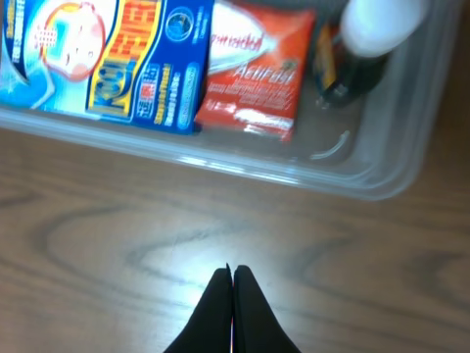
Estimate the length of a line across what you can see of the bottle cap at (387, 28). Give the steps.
Real size ≈ 3.2 cm
Endpoints: (342, 28), (415, 28)
Size in the image = 415 - 342 = 73 px
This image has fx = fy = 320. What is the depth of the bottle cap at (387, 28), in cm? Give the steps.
Depth = focal length × real size / size in the image = 320 × 3.2 / 73 = 14.0 cm
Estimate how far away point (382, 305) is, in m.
0.249
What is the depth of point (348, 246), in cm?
25.0
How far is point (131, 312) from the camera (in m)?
0.282
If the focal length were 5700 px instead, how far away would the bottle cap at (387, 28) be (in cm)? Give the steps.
Depth = focal length × real size / size in the image = 5700 × 3.2 / 73 = 249.9 cm
